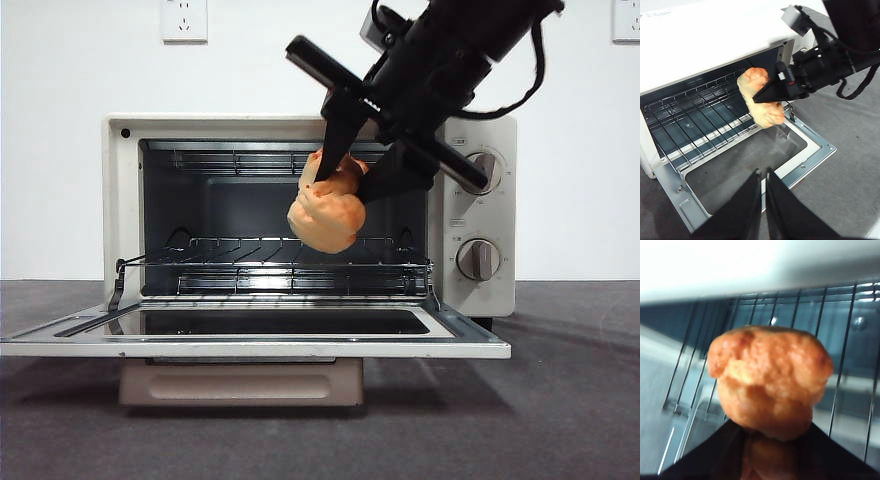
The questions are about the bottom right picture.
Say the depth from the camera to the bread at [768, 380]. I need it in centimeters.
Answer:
8.0
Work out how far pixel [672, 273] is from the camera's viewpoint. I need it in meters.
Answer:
0.115
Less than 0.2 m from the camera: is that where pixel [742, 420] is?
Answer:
yes
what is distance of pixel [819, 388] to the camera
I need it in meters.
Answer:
0.083
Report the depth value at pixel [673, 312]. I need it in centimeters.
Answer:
25.4
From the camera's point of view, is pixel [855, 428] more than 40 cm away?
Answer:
no
